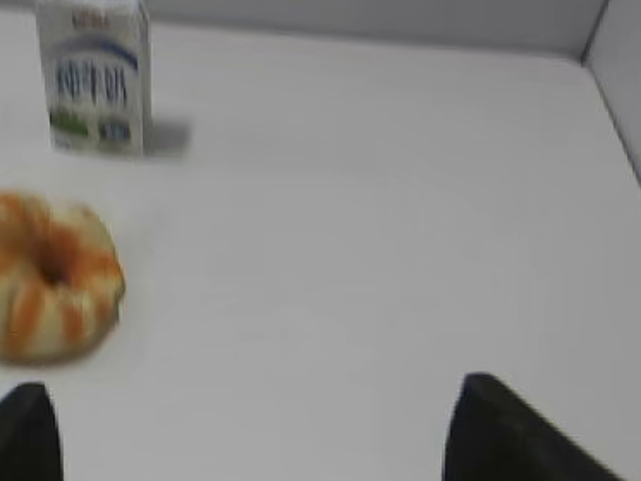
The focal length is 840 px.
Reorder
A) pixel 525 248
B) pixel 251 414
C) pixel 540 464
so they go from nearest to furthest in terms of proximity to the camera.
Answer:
pixel 540 464
pixel 251 414
pixel 525 248

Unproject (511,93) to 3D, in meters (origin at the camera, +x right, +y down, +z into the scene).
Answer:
(0.160, -0.123, 0.730)

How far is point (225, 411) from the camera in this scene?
1.468 feet

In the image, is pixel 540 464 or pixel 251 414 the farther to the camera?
pixel 251 414

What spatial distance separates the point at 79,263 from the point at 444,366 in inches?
8.48

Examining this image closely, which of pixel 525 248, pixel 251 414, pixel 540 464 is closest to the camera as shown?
pixel 540 464

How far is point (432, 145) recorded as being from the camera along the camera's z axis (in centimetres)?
65.7

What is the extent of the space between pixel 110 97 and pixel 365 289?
21.3 cm

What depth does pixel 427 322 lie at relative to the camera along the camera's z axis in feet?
1.691

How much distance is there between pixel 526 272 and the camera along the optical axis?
559 mm

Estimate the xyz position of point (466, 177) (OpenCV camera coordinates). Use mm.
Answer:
(107, -46, 632)

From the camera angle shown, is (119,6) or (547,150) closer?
(119,6)

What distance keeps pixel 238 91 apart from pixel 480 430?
605mm

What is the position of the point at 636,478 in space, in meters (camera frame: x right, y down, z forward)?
(0.161, 0.122, 0.439)

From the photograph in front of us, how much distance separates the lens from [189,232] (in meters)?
0.551

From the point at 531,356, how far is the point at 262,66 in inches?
14.00

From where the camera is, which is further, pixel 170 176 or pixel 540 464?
pixel 170 176

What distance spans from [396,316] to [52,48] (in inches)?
10.90

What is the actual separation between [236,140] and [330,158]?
0.239ft

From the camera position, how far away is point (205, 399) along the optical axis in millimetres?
452

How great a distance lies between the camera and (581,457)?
0.097m

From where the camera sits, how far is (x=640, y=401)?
0.480 m

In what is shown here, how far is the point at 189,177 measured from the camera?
1.945 feet
